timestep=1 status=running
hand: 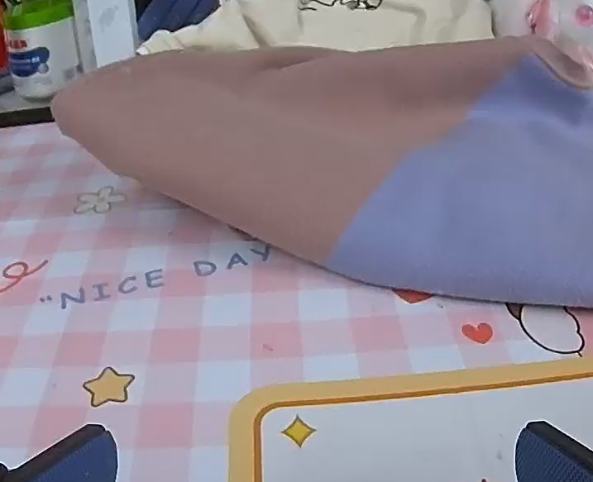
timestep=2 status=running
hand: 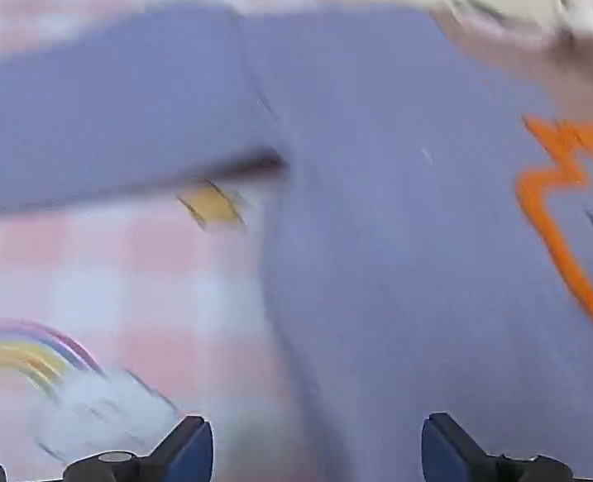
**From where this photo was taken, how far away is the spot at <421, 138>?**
Somewhere near 30.3 centimeters.

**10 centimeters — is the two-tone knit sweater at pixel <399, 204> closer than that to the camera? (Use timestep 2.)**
Nope

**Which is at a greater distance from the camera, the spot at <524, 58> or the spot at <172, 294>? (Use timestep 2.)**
That would be the spot at <524, 58>.

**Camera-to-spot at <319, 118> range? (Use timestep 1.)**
Depth: 41.6 centimeters.

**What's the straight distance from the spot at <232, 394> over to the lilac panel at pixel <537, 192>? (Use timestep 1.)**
Around 22.4 centimeters.

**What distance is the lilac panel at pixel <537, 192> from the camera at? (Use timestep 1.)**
36.4 centimeters or so.

